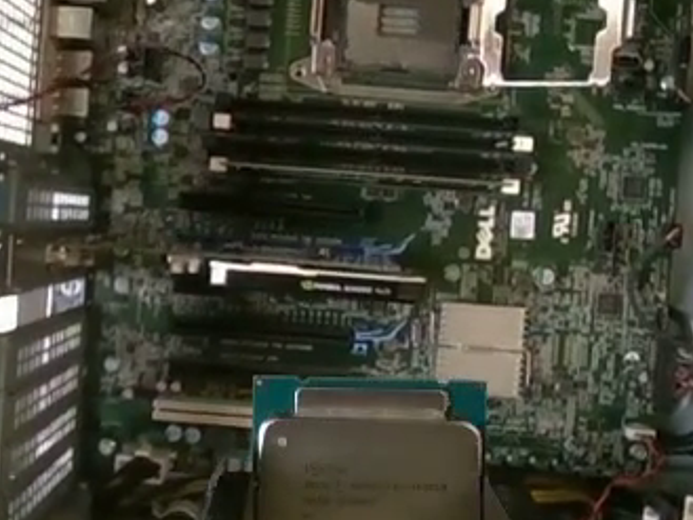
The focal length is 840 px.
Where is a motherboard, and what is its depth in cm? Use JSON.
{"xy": [371, 87], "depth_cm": 40.7}
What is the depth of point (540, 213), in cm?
41.0
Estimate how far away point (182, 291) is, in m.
0.41
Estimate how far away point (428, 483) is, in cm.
15.9
